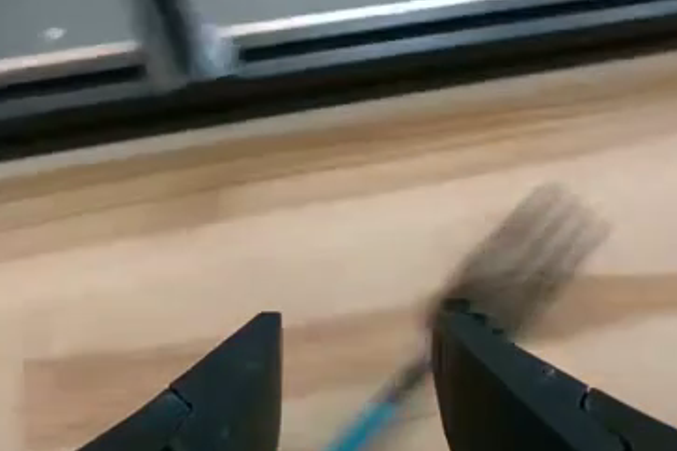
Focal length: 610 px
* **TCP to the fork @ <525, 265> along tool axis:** 0.07 m
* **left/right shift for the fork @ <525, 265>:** 0.05 m right
